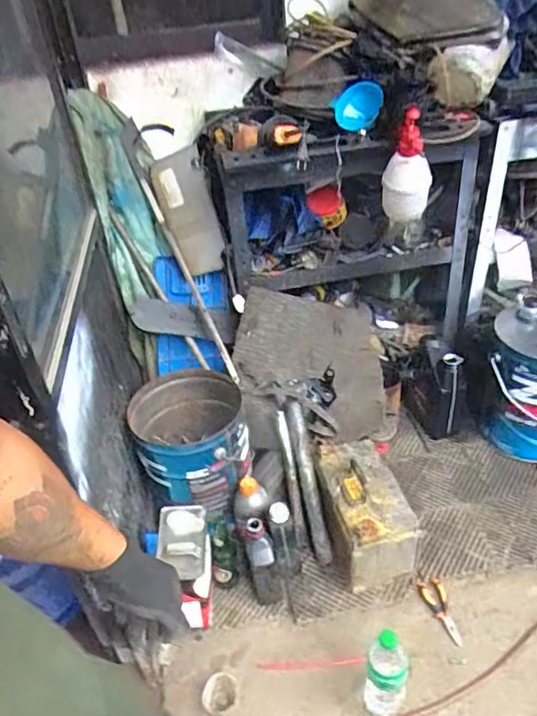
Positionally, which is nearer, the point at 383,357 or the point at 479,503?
the point at 479,503

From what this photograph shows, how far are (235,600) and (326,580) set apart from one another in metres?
0.227

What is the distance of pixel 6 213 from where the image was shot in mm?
1397

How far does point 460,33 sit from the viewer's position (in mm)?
1072

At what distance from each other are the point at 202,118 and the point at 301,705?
1.376m

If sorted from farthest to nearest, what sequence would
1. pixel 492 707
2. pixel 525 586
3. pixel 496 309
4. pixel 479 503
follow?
pixel 496 309, pixel 479 503, pixel 525 586, pixel 492 707

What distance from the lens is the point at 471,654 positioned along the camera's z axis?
48.11 inches

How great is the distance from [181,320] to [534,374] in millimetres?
911

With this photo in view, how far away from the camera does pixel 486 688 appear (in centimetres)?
116.4

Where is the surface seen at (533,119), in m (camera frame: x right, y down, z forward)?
(0.600, -0.540, 1.273)

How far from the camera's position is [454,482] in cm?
156.0

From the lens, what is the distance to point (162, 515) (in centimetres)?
124.7

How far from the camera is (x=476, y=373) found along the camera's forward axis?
155.8 cm

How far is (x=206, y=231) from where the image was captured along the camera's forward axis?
57.20 inches

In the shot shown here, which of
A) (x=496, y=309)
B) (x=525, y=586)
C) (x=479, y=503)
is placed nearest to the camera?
(x=525, y=586)

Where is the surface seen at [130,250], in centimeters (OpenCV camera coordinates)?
(-34.9, -27.2, 141.8)

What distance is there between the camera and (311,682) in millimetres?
1203

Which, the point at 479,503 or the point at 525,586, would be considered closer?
the point at 525,586

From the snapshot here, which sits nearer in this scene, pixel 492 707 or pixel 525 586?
pixel 492 707

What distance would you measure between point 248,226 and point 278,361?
14.96 inches

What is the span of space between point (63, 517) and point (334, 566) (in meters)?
1.027

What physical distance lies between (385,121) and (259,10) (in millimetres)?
424

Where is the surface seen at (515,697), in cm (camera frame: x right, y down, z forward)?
(50.5, 69.2, 114.7)
